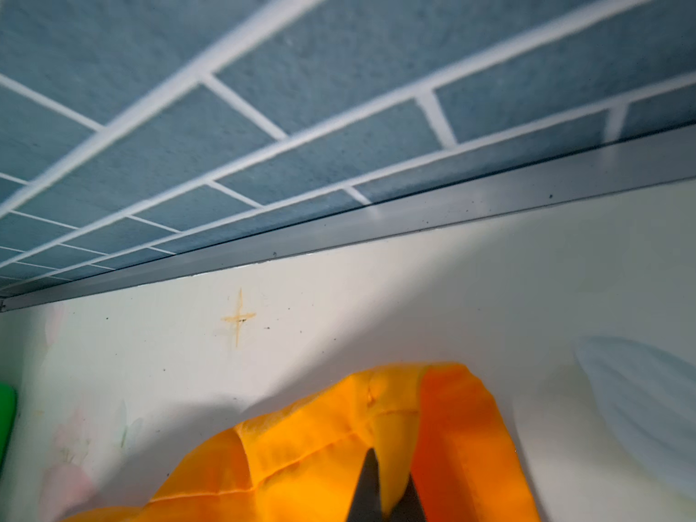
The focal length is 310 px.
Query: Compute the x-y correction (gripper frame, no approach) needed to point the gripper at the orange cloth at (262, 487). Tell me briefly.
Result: Move 5.6 centimetres to the left and 6.6 centimetres down.
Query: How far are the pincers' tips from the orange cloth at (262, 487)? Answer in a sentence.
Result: The distance from the fingertips to the orange cloth at (262, 487) is 9.3 centimetres.
